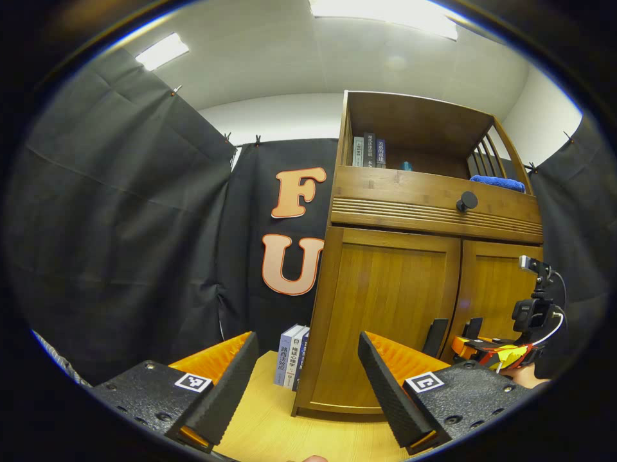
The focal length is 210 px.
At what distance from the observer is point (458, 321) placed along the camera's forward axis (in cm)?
29.7

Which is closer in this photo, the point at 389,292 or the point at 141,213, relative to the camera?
the point at 389,292

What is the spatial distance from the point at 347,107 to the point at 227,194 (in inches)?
32.09

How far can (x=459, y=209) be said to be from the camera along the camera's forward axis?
1.148 feet

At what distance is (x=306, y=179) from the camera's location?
105.8 cm

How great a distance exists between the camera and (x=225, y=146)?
1019 millimetres

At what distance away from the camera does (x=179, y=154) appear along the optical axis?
0.72 meters

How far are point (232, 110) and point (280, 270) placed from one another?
224.4 centimetres

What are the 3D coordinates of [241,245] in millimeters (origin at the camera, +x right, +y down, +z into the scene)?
(-350, 86, 1040)

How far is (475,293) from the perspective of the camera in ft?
0.97

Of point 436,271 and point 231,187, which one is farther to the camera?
point 231,187

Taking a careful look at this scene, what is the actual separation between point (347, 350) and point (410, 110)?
891 millimetres

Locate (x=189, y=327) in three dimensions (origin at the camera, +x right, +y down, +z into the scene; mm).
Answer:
(-572, 525, 767)

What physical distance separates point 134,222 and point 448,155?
4.476 feet

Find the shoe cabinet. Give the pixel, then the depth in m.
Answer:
(414,282), 0.348 m

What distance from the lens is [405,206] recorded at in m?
0.38

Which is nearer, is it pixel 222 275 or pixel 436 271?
pixel 436 271

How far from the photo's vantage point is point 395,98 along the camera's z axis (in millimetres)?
551
